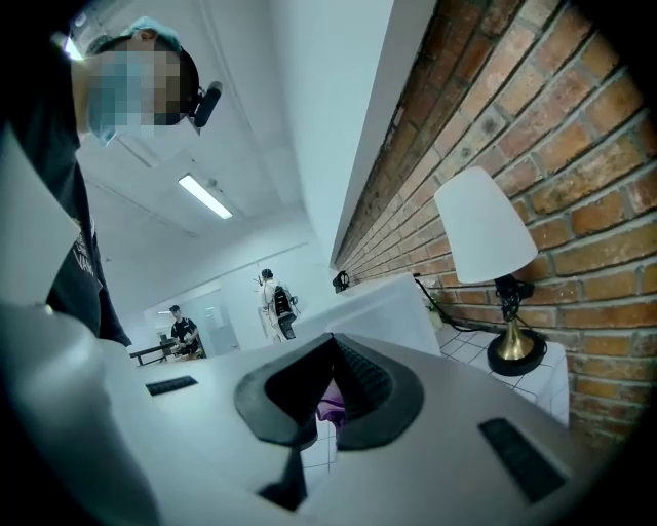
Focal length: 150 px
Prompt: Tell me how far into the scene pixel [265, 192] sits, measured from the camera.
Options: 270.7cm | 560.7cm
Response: 270.7cm

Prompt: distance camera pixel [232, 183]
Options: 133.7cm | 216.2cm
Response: 216.2cm

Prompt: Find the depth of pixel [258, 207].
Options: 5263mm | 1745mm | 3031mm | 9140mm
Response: 3031mm

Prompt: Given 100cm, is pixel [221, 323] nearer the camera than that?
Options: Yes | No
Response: No

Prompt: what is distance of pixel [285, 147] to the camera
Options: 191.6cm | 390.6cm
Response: 191.6cm

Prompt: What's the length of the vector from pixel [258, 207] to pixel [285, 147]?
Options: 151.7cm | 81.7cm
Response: 151.7cm

